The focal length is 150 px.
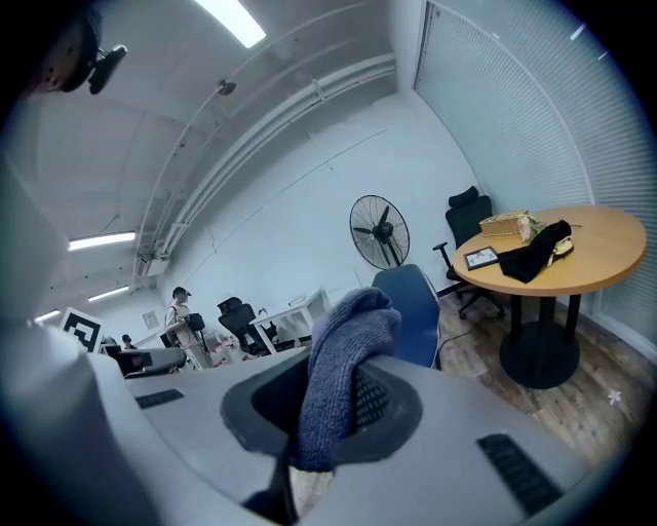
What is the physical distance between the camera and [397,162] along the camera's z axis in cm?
148.5

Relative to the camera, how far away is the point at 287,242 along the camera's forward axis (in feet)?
6.762

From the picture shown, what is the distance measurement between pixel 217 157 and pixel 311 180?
1.721 metres

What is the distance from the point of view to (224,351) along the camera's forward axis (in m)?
2.137

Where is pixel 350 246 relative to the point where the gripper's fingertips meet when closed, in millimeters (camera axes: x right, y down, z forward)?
(271, -296, 1724)

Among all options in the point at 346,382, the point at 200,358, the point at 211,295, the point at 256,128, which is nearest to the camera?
the point at 346,382

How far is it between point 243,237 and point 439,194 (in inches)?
108.13

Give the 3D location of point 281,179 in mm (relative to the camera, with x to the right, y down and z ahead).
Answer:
(-644, -1202, 1925)

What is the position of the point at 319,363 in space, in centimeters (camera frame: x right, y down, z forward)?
(-0.5, 5.7, 8.3)

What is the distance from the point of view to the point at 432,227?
1.521 m

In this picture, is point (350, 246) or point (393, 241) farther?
point (350, 246)

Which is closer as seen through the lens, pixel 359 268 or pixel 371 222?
pixel 371 222

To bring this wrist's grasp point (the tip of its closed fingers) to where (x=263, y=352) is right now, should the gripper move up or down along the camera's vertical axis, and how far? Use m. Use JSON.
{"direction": "down", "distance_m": 1.099}

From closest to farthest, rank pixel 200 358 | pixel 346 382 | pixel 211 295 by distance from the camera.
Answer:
pixel 346 382, pixel 200 358, pixel 211 295

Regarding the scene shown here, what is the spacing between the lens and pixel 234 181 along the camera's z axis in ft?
7.071

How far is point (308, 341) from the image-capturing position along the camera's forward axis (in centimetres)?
227.6

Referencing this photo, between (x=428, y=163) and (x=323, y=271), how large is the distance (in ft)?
5.938

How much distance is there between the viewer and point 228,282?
2.535 m

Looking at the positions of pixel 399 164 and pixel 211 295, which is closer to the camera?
pixel 399 164

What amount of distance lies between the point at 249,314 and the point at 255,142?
2.173 m

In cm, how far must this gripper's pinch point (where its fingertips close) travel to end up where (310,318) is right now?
148.3

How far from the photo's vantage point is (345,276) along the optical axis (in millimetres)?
1364

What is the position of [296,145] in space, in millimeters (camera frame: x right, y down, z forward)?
(-441, -1651, 1776)

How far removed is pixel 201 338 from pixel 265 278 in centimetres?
135.1

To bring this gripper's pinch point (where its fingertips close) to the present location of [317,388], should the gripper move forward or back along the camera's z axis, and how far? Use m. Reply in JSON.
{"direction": "back", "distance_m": 0.030}

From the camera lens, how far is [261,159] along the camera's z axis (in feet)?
6.411

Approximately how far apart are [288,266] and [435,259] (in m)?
1.870
